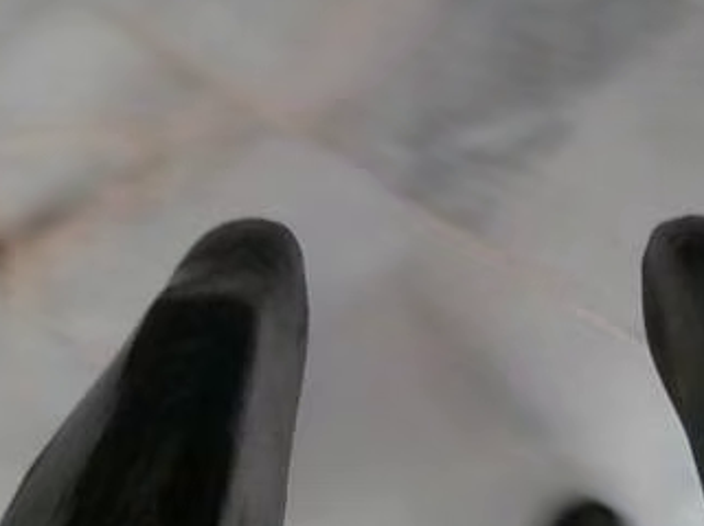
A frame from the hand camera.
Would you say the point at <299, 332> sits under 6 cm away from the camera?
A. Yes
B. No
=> B
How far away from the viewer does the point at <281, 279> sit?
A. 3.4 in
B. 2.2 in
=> A
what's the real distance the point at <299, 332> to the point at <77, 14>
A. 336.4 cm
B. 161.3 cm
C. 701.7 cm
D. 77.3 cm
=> D
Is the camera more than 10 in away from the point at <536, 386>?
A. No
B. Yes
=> B
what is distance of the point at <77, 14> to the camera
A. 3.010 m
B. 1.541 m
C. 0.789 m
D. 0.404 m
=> C
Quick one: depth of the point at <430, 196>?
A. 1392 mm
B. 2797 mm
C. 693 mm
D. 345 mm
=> C
